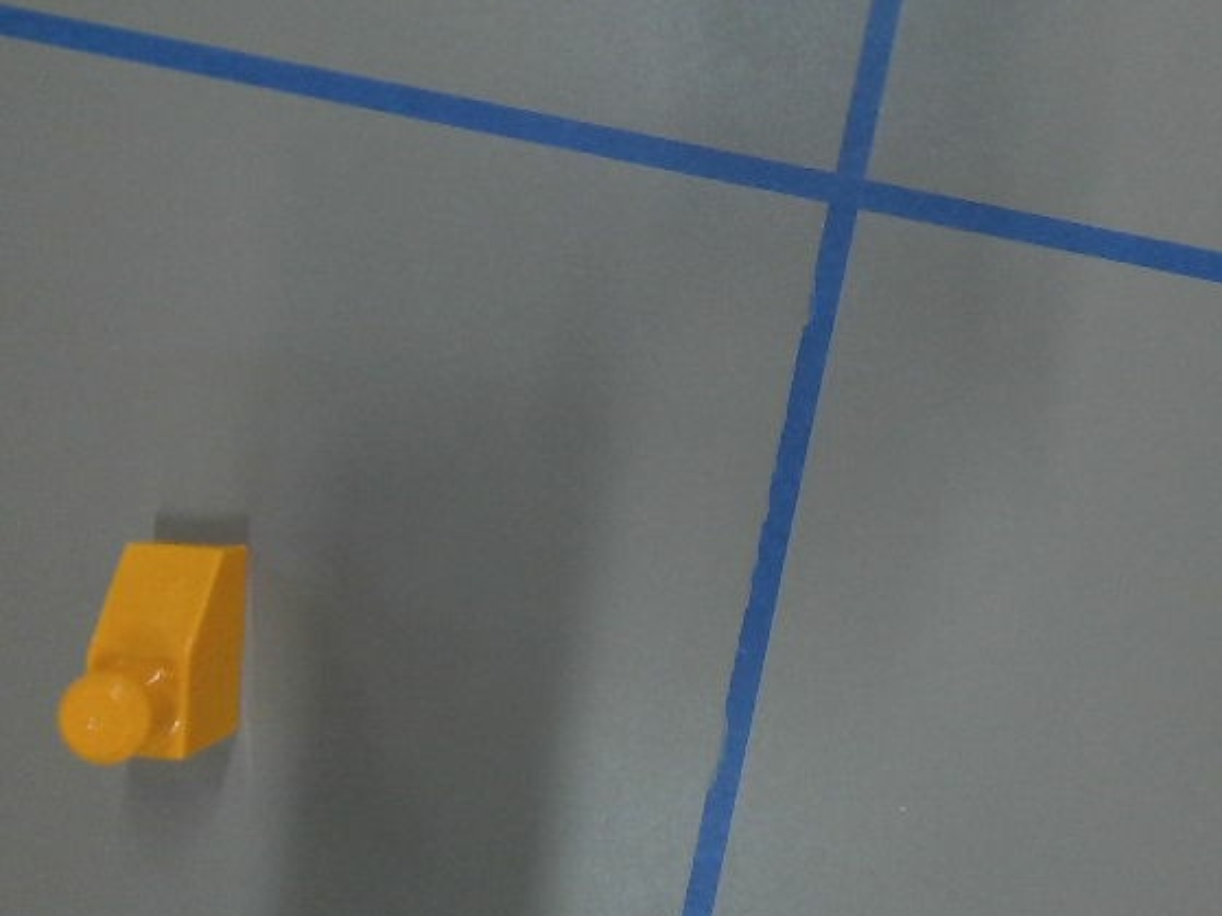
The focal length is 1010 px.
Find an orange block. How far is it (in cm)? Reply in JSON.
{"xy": [158, 691], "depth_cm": 29.7}
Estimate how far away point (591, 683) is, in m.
0.343
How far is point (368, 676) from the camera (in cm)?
34.2
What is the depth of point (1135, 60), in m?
0.341
